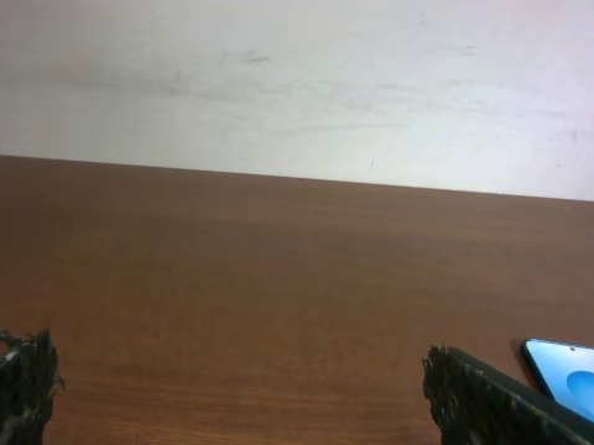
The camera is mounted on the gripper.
fingertips to the phone seen at (585, 376): 35 centimetres.
